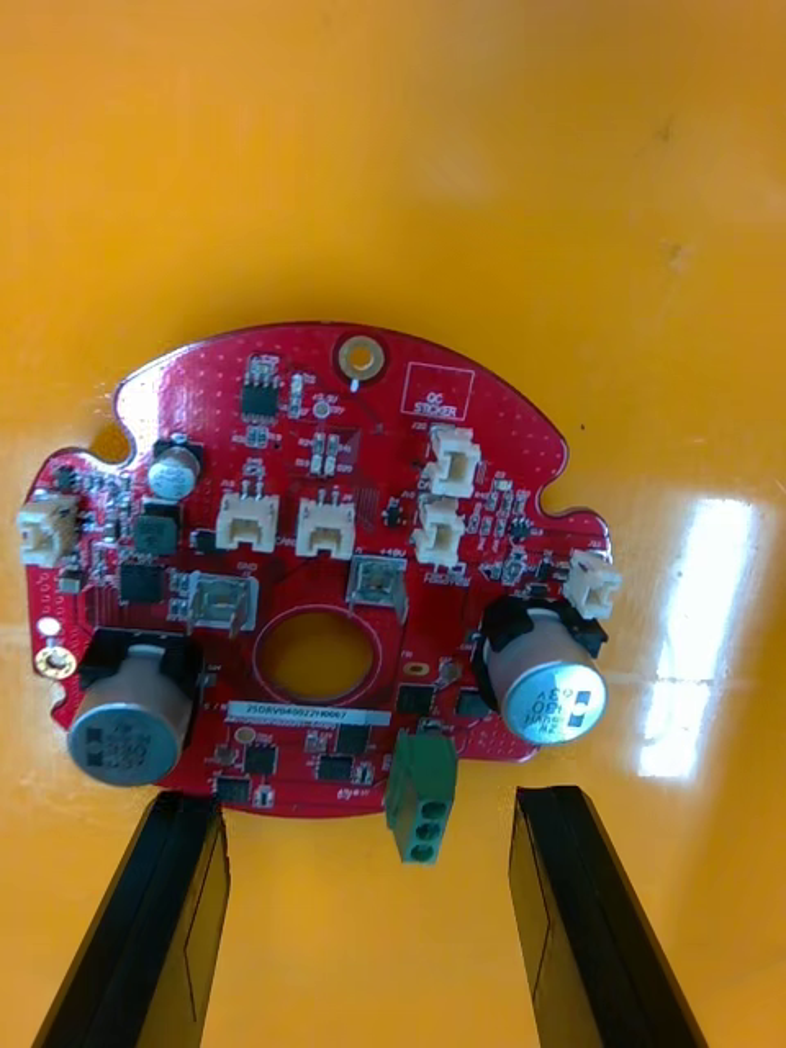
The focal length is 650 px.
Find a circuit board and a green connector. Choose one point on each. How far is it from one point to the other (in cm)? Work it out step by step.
Circuit board: pixel (405, 493), depth ≈ 9.6 cm
Green connector: pixel (421, 788), depth ≈ 10.3 cm
Offset across the image ≈ 4.7 cm
Depth offset = 10.3 - 9.6 = 0.7 cm
Distance = √(offset across the image² + depth offset²) = √(4.7² + 0.7²) = 4.8 cm
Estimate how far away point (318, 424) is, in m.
0.091
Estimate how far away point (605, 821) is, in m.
0.133
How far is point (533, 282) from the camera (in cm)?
10.4
